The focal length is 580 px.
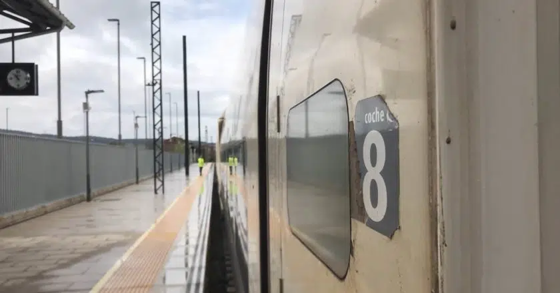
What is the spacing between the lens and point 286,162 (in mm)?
2609

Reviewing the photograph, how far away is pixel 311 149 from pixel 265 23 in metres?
1.85

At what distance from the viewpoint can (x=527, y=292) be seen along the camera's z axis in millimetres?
867

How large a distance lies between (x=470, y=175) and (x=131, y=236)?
38.6ft

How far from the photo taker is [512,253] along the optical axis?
2.92ft

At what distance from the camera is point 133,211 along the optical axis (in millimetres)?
16922

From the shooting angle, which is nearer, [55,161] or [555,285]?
[555,285]

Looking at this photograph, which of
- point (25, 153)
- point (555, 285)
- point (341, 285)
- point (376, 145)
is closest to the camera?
point (555, 285)

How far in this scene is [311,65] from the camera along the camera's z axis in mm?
2057

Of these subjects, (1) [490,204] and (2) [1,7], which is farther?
(2) [1,7]

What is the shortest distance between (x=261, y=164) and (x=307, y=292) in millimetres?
1739

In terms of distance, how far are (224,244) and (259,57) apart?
32.9 feet

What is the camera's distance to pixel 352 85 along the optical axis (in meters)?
1.51

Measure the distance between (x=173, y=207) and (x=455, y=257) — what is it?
17383 millimetres

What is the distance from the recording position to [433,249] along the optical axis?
1.00 meters

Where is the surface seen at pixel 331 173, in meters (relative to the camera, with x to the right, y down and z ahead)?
(0.16, 0.08, 1.78)

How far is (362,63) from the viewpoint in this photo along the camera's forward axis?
1.42 metres

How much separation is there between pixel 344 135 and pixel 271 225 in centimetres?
176

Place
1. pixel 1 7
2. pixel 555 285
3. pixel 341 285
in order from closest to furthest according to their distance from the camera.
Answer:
pixel 555 285 < pixel 341 285 < pixel 1 7

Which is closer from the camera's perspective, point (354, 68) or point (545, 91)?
point (545, 91)

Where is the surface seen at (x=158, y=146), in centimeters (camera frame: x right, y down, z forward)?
(-517, 0, 2456)

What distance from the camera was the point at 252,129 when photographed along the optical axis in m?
4.39

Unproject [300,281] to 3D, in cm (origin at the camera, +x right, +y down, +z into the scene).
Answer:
(8, 52, 223)
